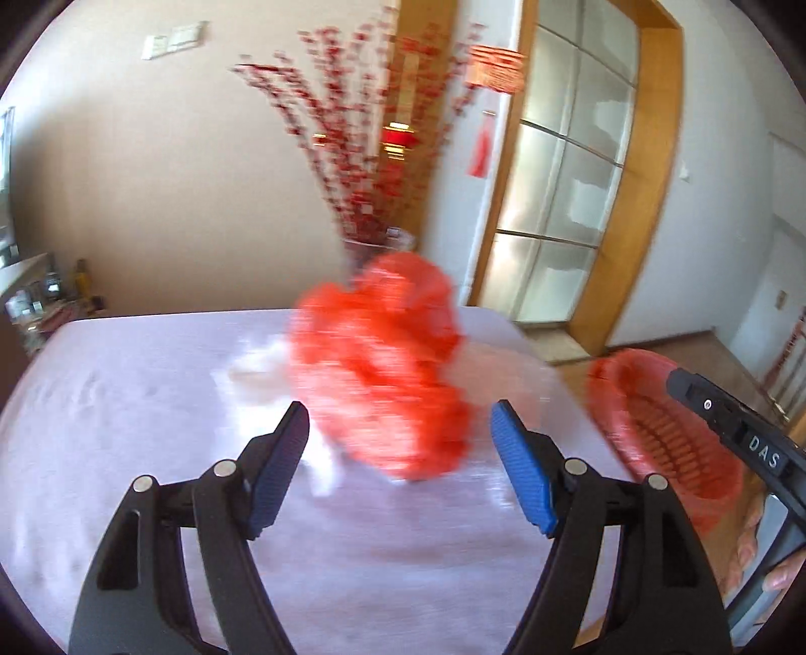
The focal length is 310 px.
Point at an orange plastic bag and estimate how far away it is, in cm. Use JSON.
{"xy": [371, 348], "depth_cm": 17.5}
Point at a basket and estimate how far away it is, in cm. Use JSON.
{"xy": [653, 433], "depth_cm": 38.5}
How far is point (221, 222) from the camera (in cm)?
71.0
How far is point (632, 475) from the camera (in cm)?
21.2
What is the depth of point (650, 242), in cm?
112.9
